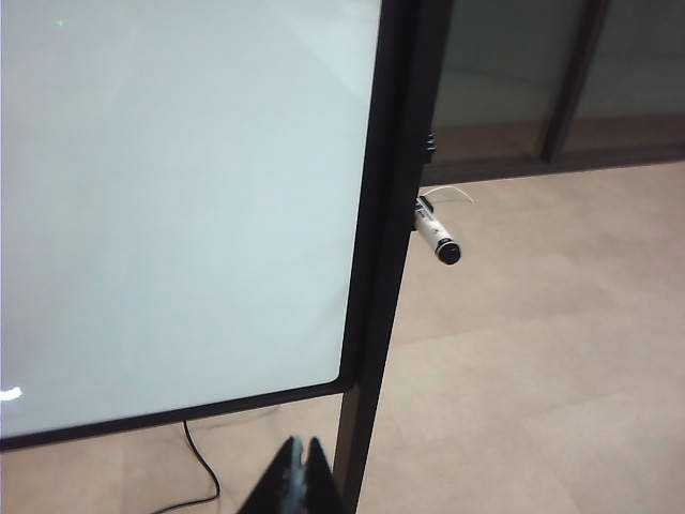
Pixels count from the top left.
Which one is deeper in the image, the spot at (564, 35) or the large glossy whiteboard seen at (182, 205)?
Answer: spot at (564, 35)
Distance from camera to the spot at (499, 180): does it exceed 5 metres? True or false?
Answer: False.
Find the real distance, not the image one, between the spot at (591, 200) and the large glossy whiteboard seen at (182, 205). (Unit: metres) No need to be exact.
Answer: 2.4
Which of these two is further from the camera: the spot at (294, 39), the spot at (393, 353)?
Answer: spot at (393, 353)
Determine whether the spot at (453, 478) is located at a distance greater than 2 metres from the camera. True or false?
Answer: False.
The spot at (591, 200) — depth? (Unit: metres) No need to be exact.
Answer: 2.3
